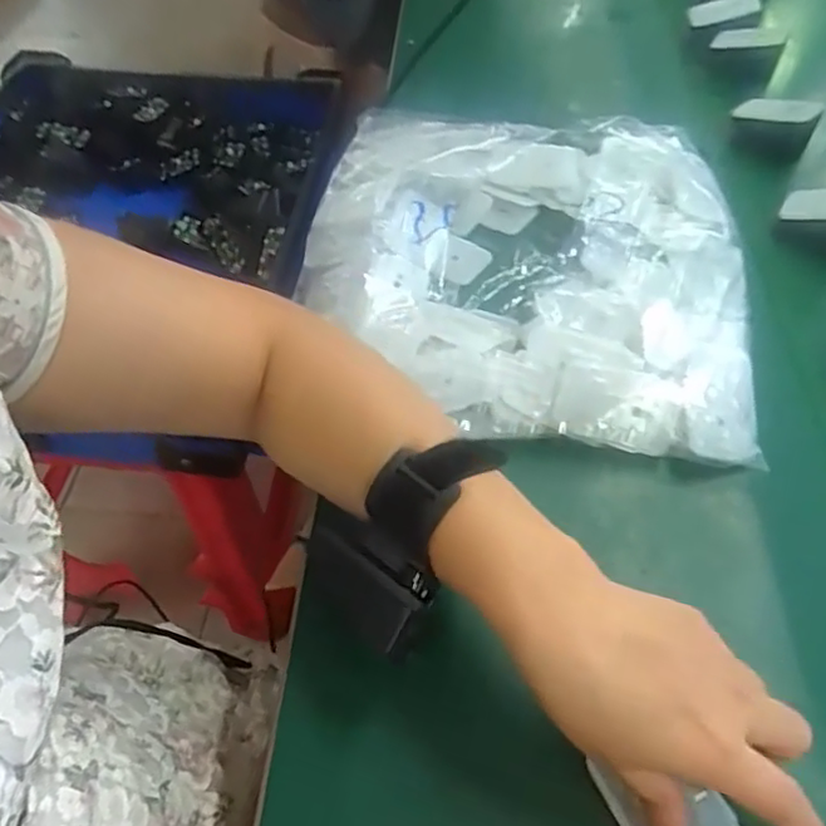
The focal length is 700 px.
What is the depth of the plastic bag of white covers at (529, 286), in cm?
50.1
